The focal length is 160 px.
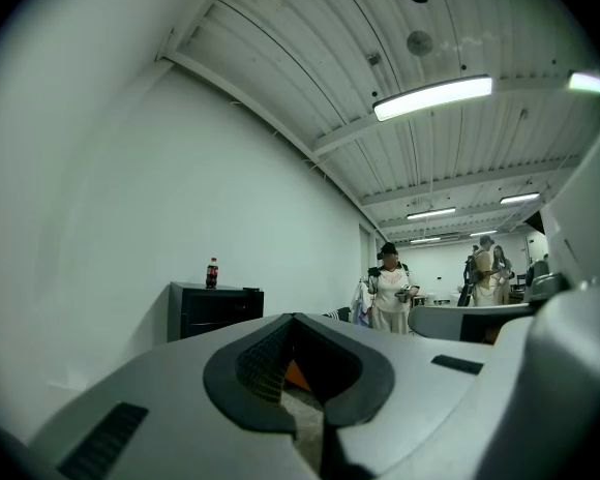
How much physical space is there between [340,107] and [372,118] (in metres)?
0.37

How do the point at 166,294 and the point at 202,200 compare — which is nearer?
the point at 166,294

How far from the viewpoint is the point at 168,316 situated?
2.267 feet

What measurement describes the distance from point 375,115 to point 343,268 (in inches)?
88.80

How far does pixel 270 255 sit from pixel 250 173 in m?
0.77

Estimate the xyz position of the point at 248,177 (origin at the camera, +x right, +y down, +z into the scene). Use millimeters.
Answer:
(-454, -563, 1299)

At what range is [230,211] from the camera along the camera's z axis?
113.2 centimetres

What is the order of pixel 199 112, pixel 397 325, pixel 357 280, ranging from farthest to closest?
1. pixel 357 280
2. pixel 397 325
3. pixel 199 112

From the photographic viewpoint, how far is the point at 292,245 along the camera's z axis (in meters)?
1.65

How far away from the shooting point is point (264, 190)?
1432 mm

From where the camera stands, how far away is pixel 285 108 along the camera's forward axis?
142.2 cm

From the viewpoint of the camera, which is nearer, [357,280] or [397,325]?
[397,325]

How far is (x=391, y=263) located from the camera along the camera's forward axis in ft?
5.07

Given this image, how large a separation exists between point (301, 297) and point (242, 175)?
1370 millimetres

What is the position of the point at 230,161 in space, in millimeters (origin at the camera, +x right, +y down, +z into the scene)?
(-581, -661, 1161)

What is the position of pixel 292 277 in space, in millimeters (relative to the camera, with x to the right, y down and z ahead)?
(-79, 392, 1592)

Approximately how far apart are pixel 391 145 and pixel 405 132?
265mm

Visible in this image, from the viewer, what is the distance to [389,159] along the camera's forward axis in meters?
2.12

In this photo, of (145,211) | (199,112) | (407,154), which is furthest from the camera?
(407,154)

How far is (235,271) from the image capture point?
1.11 meters

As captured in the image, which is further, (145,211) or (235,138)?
(235,138)

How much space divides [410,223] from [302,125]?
4.12 m

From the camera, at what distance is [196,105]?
901 millimetres
